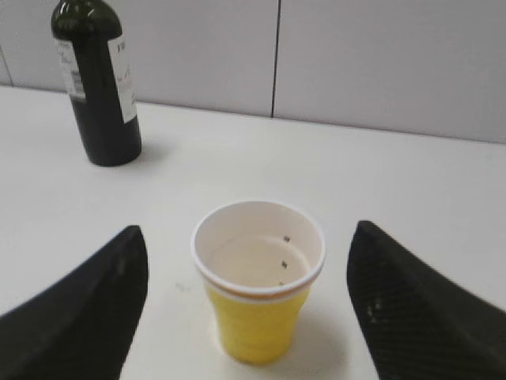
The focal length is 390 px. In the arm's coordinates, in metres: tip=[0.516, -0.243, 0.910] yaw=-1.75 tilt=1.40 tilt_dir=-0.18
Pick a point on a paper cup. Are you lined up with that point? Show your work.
Paper cup: at (258, 277)
Going straight down, the gripper lands: below the picture
Gap right in the picture ≈ 0.004 m
Gap up in the picture ≈ 0.073 m
Picture right, in the arm's axes = (cos(yaw), sin(yaw)) = (cos(-1.75), sin(-1.75)) = (-0.178, -0.984)
Picture up, in the arm's axes = (-sin(yaw), cos(yaw)) = (0.984, -0.178)
Move = gap right × picture right + gap up × picture up = 0.004 × (-0.178, -0.984) + 0.073 × (0.984, -0.178) = (0.071, -0.017) m
New position = tip + move = (0.516, -0.243) + (0.071, -0.017) = (0.587, -0.260) m
Distance to move = √(0.071² + (-0.017)²) = 0.073 m
Lined up (within 0.02 m)? 0.073 ≥ 0.02, so no
